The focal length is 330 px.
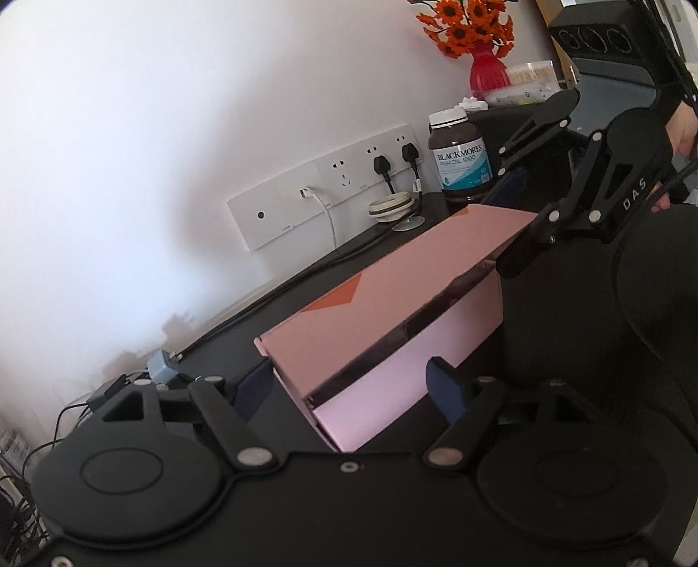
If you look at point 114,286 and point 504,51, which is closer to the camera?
point 114,286

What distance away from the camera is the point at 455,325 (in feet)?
0.715

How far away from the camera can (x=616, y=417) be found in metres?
0.141

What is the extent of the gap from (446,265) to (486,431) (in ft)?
0.409

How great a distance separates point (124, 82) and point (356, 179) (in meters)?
0.452

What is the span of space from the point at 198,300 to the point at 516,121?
614mm

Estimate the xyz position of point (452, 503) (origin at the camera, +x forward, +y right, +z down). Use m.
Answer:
(0.046, 0.018, 0.038)

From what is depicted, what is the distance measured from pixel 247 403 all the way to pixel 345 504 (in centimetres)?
8.1

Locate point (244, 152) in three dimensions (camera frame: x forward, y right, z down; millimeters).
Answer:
(471, -169, -212)

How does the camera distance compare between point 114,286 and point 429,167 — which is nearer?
point 114,286

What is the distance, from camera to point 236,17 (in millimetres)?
399

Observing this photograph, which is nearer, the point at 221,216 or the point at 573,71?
the point at 221,216

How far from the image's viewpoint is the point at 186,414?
0.081 meters

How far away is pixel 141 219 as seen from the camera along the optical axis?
0.400 meters

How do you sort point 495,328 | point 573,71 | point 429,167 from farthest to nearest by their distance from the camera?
point 573,71
point 429,167
point 495,328

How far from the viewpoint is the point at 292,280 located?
0.501m

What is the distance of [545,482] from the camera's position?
0.148 ft

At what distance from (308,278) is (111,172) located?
35.4 cm

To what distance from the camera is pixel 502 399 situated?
80mm

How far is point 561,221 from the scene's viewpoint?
160 millimetres

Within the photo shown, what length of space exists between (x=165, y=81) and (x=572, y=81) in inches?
60.37

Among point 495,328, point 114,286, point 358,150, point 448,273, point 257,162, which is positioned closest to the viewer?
point 448,273

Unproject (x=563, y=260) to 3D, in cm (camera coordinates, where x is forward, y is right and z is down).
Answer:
(29.8, 23.0, -2.7)
